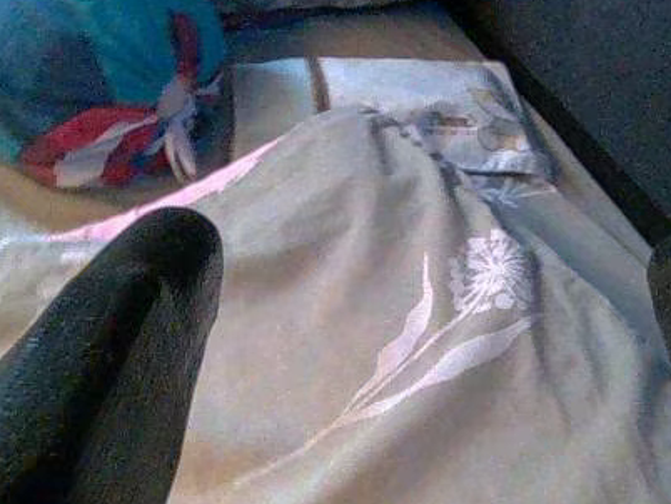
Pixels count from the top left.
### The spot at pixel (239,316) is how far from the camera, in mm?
366 millimeters

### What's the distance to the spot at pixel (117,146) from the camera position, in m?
0.527 meters

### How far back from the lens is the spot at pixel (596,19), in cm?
54.5 centimeters

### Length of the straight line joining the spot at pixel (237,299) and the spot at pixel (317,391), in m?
0.075 meters

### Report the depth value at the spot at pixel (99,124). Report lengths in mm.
509 millimeters

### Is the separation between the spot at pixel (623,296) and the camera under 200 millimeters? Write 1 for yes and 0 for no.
0

